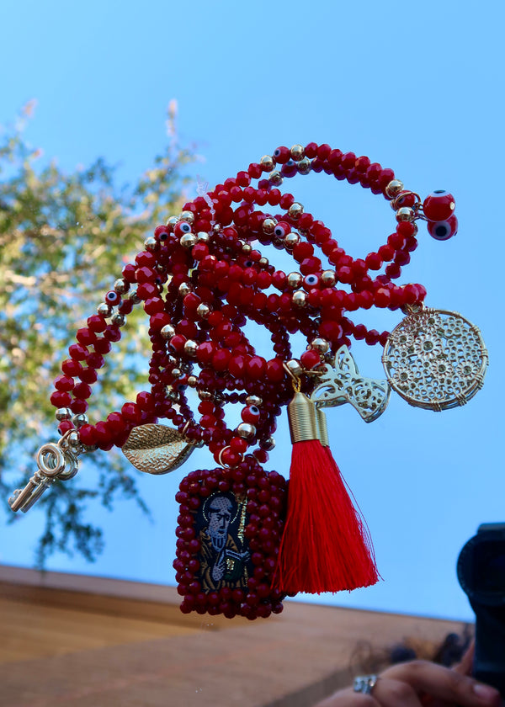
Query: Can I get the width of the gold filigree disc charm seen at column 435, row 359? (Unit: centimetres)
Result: About 3.3 centimetres across.
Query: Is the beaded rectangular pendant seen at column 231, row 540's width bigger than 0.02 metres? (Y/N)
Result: Y
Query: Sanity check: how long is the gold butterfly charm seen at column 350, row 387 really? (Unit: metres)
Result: Around 0.025 metres, longest side.
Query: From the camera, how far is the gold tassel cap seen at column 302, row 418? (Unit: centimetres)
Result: Depth: 33.9 centimetres.
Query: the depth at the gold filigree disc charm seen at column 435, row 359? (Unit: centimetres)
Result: It's roughly 33.6 centimetres from the lens.
